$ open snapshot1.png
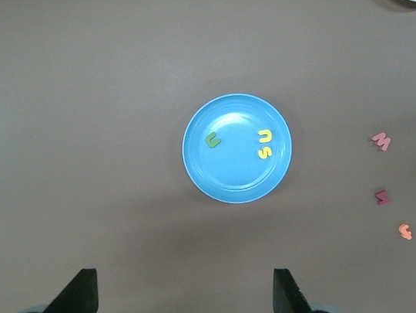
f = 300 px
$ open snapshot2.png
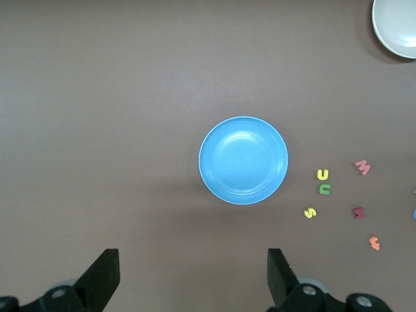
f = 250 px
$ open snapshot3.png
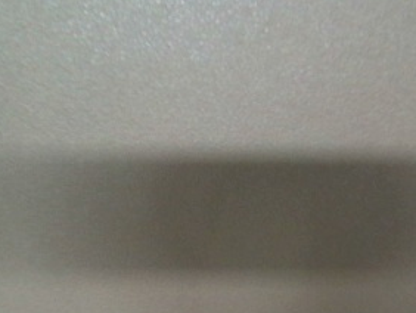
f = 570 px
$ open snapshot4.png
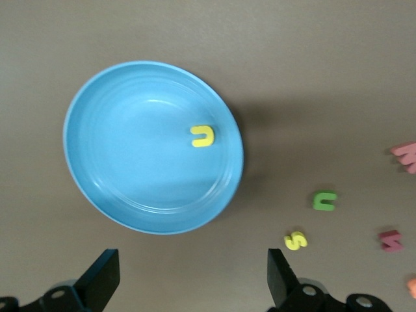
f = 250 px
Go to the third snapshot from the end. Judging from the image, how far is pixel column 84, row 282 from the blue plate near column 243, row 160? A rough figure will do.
48 centimetres
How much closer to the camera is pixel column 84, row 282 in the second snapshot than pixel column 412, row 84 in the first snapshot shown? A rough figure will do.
44 centimetres
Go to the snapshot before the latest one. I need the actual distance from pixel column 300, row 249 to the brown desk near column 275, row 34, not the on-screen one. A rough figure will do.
5 centimetres
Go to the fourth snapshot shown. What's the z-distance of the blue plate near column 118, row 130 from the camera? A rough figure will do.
29 centimetres
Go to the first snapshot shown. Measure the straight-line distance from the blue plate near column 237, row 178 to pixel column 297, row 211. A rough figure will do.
14 centimetres
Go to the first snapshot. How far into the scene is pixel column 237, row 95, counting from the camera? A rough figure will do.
53 centimetres
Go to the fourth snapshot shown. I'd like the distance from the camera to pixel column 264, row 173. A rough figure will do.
29 centimetres
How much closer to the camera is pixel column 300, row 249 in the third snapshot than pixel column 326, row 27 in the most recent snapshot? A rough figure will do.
10 centimetres
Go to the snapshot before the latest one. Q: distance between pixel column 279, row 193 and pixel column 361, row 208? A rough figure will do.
2 centimetres
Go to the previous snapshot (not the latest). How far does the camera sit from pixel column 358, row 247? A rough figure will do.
14 centimetres
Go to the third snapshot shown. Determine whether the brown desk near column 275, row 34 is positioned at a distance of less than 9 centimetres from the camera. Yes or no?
No
